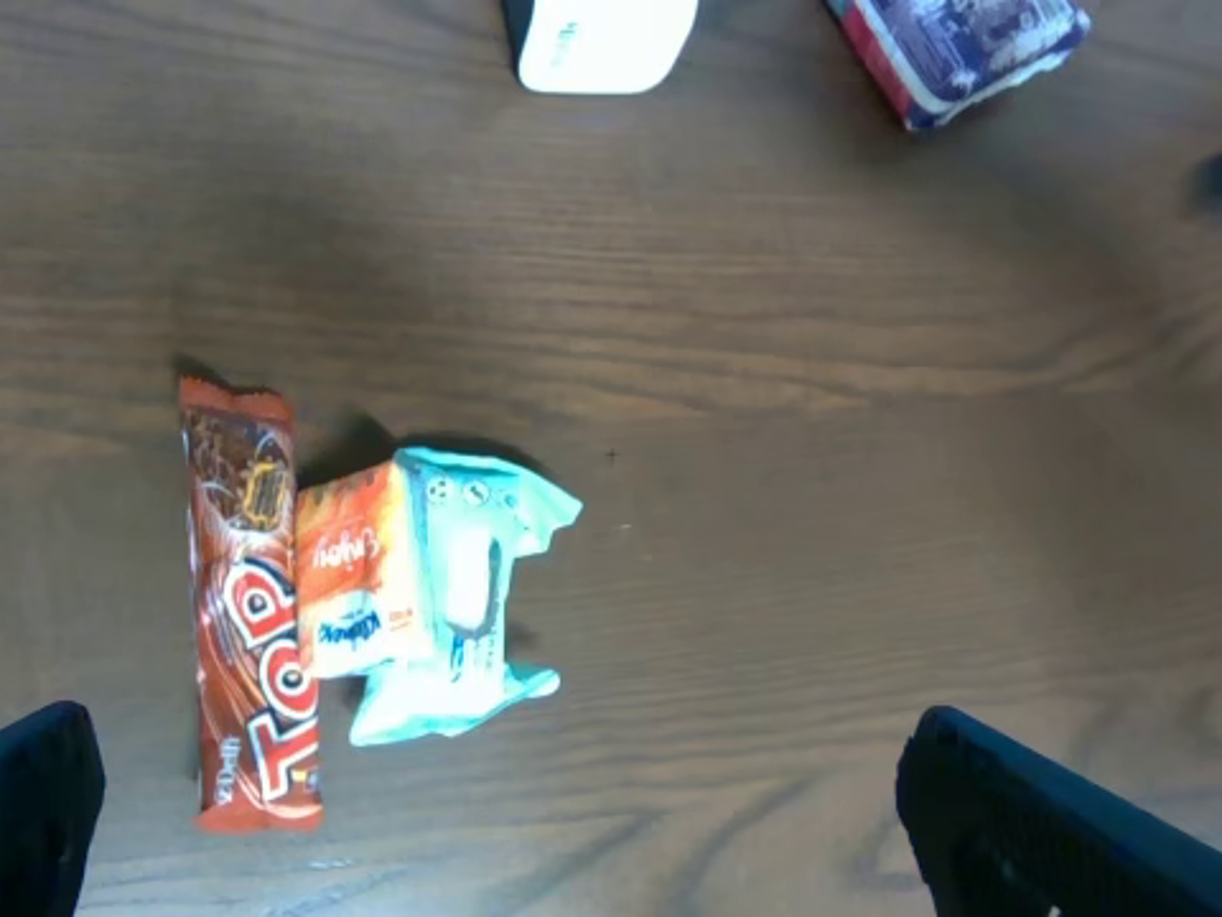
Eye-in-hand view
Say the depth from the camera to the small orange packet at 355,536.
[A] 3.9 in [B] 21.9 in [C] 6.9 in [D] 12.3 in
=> D
